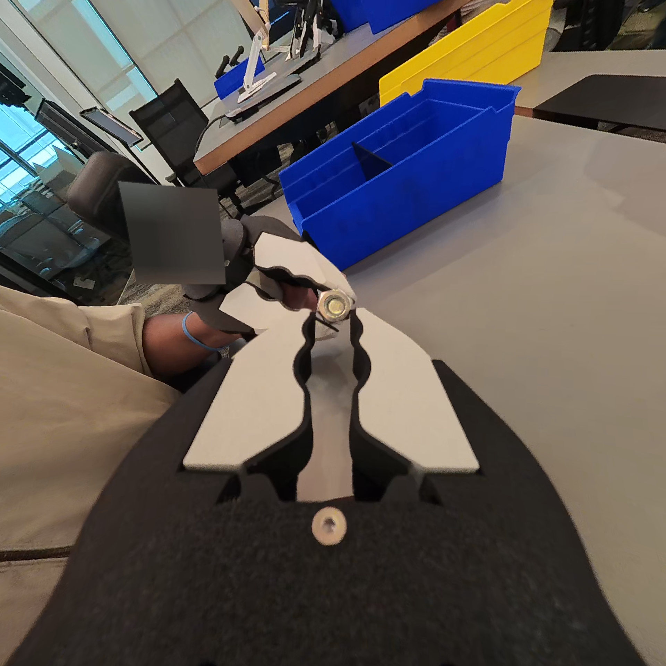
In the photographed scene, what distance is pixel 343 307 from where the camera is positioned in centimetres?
14.5

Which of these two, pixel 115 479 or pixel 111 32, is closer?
pixel 115 479

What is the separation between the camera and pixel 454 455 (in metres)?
0.065

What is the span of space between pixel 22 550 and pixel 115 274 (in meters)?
4.165

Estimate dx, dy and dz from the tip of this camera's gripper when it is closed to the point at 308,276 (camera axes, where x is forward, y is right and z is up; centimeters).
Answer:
(3.9, -1.6, 2.8)

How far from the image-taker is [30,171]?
3417 mm

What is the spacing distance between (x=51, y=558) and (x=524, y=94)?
0.860 metres

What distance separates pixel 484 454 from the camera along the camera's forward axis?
0.214 feet

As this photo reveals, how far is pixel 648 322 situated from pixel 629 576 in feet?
0.578

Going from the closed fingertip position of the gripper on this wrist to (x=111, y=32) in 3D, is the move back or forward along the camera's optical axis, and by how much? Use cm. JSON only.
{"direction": "forward", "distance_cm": 312.6}

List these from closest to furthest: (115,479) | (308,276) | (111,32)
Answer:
(115,479) < (308,276) < (111,32)

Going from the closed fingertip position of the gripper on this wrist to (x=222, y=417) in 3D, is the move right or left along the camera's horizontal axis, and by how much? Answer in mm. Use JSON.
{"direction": "left", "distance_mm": 29}

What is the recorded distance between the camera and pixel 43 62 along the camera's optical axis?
321.2 cm

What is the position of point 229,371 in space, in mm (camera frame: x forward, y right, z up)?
(89, -33, -12)

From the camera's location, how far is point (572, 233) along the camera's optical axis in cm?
29.1

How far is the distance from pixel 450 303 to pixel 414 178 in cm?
16.2

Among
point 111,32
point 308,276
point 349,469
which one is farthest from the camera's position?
point 111,32

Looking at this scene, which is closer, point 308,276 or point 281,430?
point 281,430

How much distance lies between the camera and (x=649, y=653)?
0.447ft

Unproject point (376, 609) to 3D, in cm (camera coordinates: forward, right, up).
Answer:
(4.0, 0.6, -4.0)

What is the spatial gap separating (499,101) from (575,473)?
400mm

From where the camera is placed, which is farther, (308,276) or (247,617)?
(308,276)

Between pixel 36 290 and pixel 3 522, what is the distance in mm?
1507

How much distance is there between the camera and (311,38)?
0.910m

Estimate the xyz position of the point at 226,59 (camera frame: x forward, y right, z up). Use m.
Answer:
(1.623, -0.618, 1.591)

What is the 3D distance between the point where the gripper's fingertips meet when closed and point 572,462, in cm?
19.4

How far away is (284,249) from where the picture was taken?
0.199 m
